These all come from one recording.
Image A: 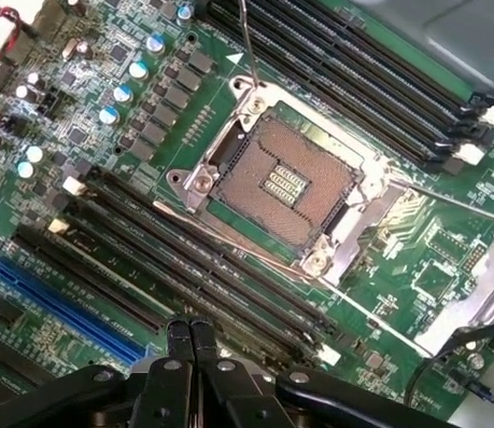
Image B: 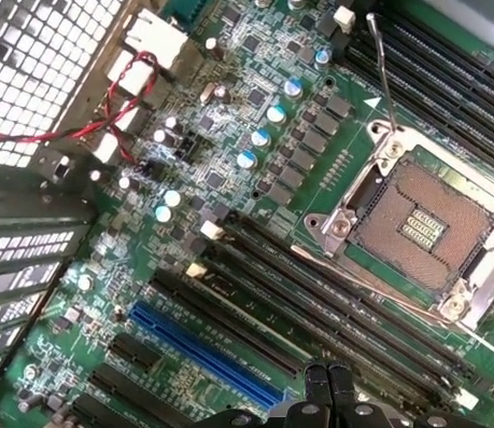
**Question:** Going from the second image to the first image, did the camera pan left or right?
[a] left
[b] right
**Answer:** [b] right

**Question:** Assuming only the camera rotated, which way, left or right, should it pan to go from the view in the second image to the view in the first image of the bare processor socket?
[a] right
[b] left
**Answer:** [a] right

